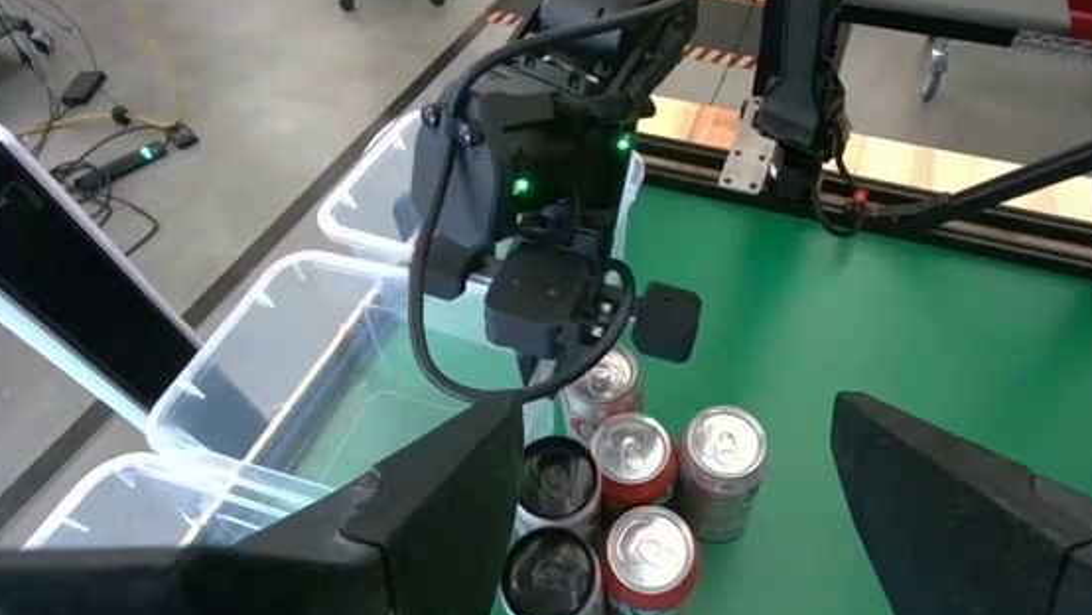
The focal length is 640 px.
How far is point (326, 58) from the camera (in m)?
2.560
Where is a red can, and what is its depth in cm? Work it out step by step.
Location: (631, 448)
Edges: (624, 415), (646, 505)
Apparent span = √((646 - 624)² + (505 - 415)²) = 93 px
Real span ≈ 6.1 cm
Distance from the camera = focal length · real span / apparent span = 640 · 6.1 / 93 = 42.0 cm
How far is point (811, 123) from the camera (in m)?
0.637
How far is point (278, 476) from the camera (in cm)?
40.5
